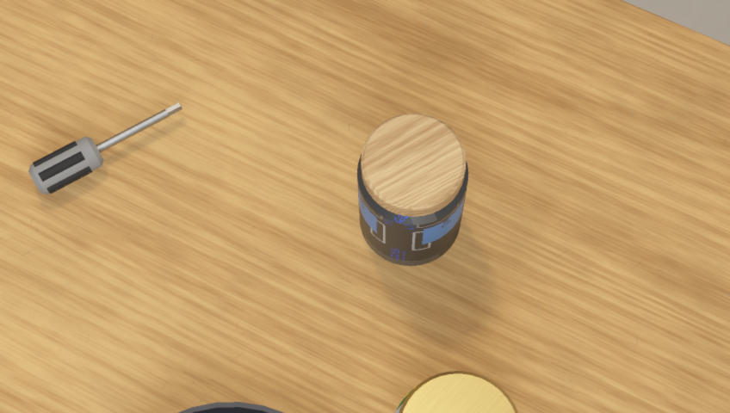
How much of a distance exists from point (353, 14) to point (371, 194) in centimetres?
19.3

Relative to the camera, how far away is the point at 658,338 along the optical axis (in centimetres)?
73.6

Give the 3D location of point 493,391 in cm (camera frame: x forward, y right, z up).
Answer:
(61.1, 6.6, -9.5)

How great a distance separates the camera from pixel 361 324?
0.74 m

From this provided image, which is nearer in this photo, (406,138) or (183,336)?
(406,138)

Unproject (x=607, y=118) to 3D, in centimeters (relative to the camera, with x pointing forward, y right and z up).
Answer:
(79.0, 16.0, 5.8)

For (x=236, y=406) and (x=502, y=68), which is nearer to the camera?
(x=236, y=406)

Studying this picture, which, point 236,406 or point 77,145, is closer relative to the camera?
point 236,406

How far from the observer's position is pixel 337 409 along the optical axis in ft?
2.37

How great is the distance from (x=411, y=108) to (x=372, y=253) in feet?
0.34

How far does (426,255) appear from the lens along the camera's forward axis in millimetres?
734

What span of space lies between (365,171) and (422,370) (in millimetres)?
139

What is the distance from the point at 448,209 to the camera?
681mm

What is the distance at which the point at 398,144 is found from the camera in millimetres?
676

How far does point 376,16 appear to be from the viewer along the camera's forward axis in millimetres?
820

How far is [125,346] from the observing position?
0.74 meters

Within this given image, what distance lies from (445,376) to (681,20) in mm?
1211

